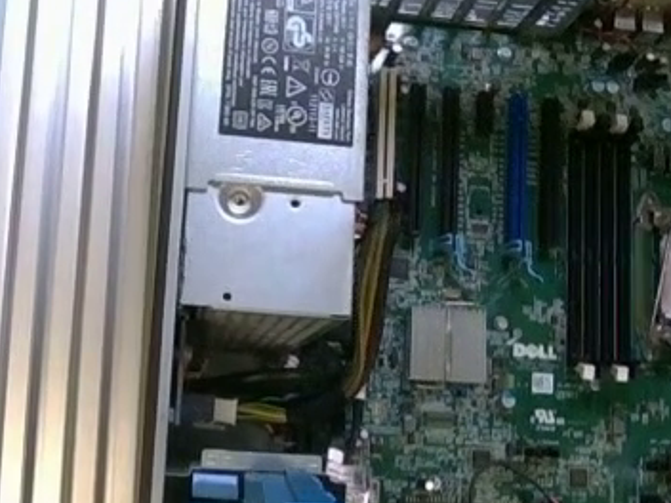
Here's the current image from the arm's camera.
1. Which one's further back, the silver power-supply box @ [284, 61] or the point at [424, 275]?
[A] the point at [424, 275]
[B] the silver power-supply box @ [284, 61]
A
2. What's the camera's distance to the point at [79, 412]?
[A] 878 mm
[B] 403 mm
B
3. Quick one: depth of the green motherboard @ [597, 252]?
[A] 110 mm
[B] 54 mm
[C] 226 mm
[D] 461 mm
D
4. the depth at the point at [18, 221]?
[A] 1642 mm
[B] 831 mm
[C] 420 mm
C
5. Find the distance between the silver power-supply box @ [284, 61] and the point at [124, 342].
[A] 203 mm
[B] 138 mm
A
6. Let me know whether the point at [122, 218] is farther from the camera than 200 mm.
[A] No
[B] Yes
B
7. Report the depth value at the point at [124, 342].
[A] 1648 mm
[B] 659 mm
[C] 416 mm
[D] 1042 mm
C
